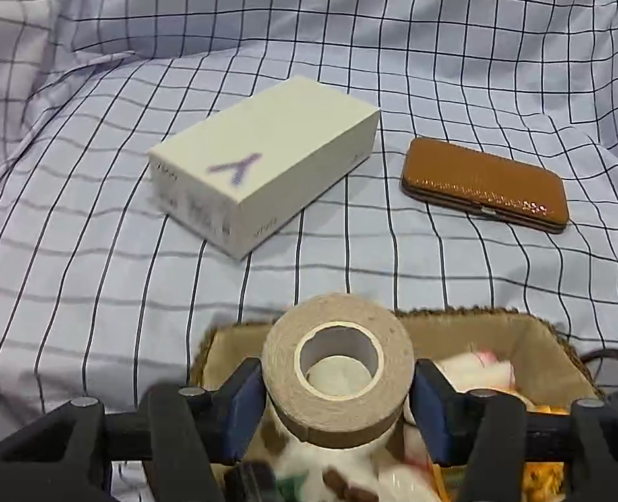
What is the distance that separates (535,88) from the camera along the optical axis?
0.538m

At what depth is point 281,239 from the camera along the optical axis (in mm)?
361

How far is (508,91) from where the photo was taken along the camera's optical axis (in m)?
0.552

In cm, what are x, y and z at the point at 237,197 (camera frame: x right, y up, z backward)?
(-4.5, 3.4, -30.7)

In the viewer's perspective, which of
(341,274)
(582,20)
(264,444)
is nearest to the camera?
(264,444)

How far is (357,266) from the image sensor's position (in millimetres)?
340

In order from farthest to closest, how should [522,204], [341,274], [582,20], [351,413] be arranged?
[582,20] → [522,204] → [341,274] → [351,413]

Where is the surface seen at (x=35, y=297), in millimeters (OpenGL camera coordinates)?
(-199, -33, -316)

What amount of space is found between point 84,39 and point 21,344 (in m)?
0.379

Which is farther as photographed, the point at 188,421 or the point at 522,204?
the point at 522,204

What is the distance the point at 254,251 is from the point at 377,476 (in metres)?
0.177

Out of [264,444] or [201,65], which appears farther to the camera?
[201,65]

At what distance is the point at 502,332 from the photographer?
31.2 centimetres

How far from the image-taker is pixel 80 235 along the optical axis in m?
0.351

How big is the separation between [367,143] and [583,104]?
0.308 metres

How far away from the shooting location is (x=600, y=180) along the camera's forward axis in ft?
1.441

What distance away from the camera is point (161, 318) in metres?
0.308

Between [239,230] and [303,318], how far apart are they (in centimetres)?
17.9

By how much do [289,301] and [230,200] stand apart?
7.5 cm

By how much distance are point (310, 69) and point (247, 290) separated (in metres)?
0.333

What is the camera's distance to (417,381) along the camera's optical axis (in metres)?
0.133

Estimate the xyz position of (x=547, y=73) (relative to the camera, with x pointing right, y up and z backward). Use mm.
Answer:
(290, 220, -526)

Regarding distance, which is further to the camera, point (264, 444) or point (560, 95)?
point (560, 95)
